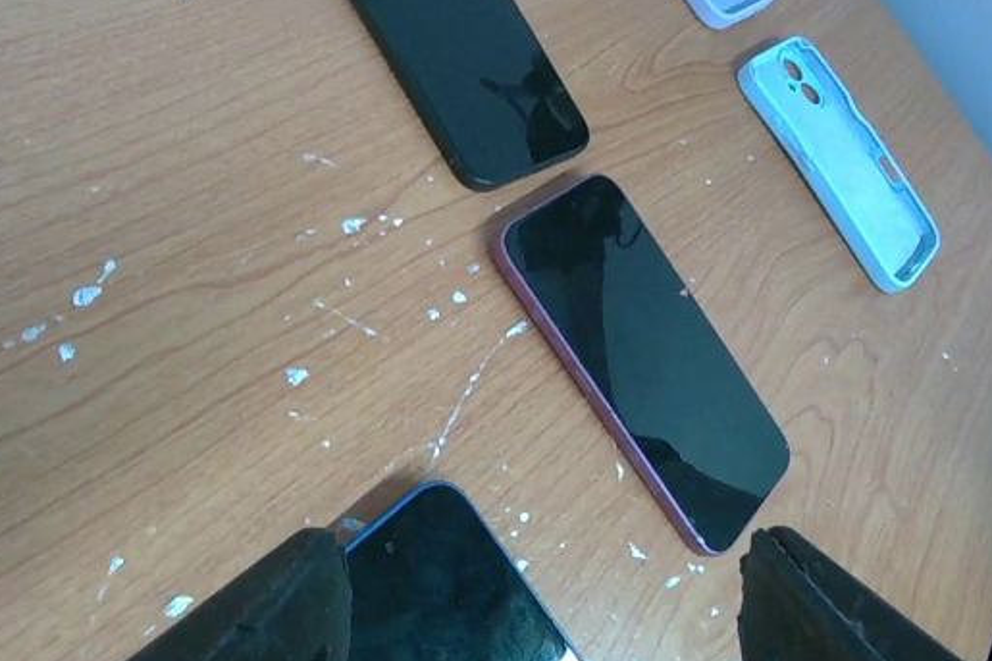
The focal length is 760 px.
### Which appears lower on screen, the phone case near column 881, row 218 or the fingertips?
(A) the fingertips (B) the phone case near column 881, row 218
(A)

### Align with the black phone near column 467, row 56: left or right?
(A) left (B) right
(A)

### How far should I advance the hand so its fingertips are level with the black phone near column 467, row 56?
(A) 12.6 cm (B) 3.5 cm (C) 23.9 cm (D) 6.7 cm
(C)

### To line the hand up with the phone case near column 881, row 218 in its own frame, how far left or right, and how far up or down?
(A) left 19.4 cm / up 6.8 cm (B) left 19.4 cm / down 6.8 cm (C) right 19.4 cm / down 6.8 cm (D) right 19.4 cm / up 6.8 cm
(C)

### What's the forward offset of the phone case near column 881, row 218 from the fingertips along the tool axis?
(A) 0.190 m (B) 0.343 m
(B)

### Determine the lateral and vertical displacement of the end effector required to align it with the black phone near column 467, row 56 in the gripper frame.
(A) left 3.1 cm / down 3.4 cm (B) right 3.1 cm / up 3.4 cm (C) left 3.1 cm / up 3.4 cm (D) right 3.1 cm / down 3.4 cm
(C)

